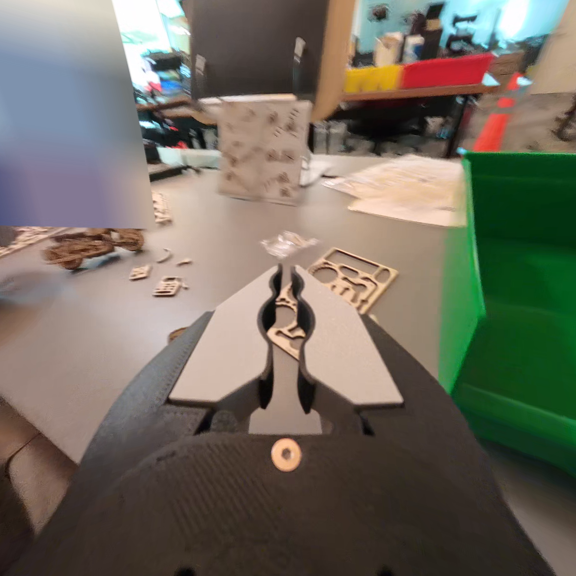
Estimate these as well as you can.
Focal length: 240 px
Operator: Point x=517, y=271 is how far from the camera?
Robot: About 27.2 centimetres.
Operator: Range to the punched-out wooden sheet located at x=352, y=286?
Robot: About 27.6 centimetres.
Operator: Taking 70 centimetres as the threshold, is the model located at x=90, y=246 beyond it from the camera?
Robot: No.
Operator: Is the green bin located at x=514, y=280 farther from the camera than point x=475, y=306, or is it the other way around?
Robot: The green bin located at x=514, y=280.
